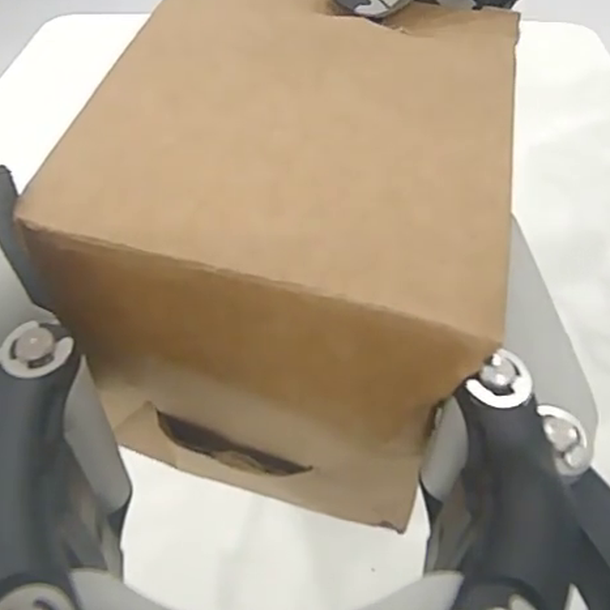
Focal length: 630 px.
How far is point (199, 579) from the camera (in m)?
0.28
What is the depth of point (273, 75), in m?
0.12
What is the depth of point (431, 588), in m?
0.07
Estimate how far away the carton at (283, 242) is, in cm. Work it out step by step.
Real span ≈ 7.5 cm
Edges: (21, 198), (505, 280)
Apparent span = √((505 - 21)² + (280 - 198)²) = 491 px
Distance = focal length × real span / apparent span = 630 × 7.5 / 491 = 9.6 cm
